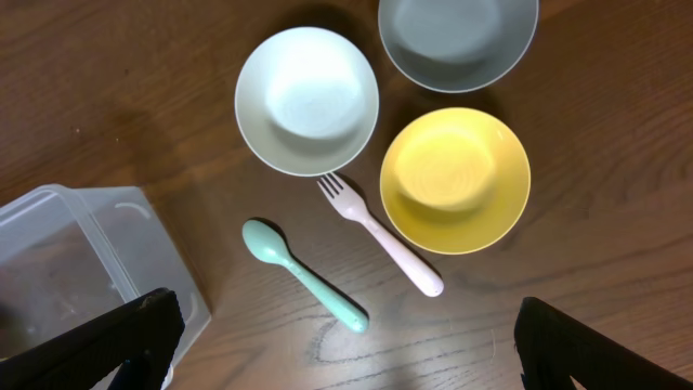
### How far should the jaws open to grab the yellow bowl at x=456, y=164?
11.9 cm

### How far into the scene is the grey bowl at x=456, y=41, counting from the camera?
31.0 cm

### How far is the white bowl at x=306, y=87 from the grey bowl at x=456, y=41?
14.0 cm

